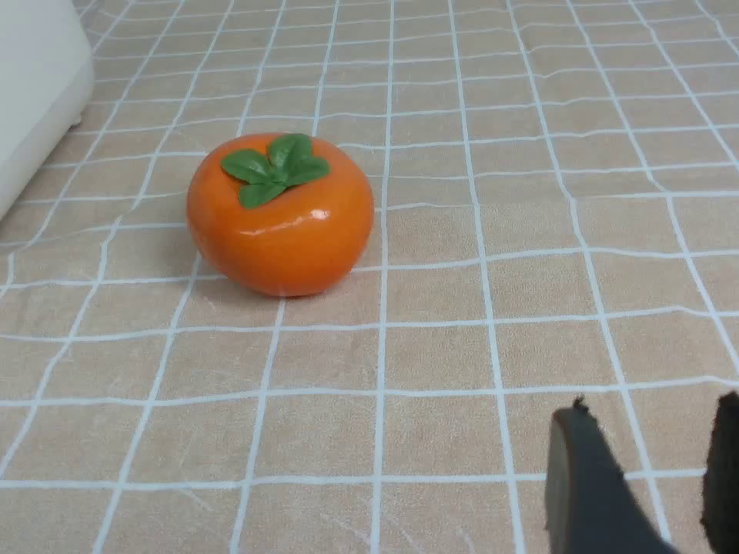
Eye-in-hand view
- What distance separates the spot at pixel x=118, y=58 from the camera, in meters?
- 0.561 m.
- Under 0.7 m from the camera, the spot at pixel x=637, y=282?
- Yes.
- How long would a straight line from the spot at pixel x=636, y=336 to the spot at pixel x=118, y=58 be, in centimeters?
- 45.7 cm.
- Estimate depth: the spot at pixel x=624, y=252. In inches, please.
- 12.9 in.
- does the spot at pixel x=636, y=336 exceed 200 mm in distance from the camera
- Yes.
